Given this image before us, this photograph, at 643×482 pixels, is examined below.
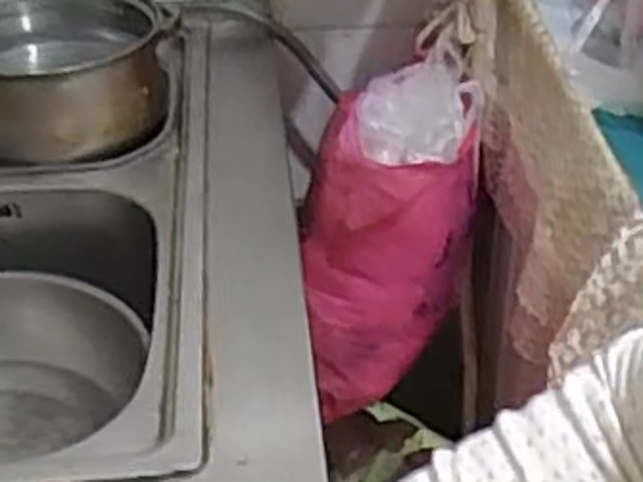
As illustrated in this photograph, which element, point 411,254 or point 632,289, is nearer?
point 632,289

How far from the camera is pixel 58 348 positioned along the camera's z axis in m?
1.100

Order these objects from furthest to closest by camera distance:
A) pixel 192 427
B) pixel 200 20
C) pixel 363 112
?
pixel 200 20
pixel 363 112
pixel 192 427

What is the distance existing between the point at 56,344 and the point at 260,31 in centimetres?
50.2

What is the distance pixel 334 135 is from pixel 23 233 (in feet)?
1.163

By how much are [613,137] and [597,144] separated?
1.4cm

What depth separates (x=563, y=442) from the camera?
0.382 m

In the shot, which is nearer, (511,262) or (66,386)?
(66,386)

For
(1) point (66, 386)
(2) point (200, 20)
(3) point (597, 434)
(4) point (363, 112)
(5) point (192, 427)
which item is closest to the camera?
(3) point (597, 434)

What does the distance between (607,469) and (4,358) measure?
2.764 feet

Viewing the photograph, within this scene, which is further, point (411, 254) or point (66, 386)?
point (411, 254)

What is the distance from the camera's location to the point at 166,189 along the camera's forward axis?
108.2cm

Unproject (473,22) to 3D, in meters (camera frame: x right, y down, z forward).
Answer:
(0.165, -0.237, 1.237)

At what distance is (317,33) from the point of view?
1.423m

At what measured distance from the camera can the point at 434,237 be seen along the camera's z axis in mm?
1272

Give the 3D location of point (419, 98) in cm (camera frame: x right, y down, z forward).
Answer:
(10.7, -15.4, 123.3)

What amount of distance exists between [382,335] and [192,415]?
1.833 feet

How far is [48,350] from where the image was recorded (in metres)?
1.101

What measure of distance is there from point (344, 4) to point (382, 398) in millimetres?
484

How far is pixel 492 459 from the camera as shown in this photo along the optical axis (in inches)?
15.29

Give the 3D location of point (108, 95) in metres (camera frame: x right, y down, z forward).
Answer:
(-0.215, -0.146, 1.151)

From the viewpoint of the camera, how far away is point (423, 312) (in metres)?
1.323

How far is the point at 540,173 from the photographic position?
3.655ft
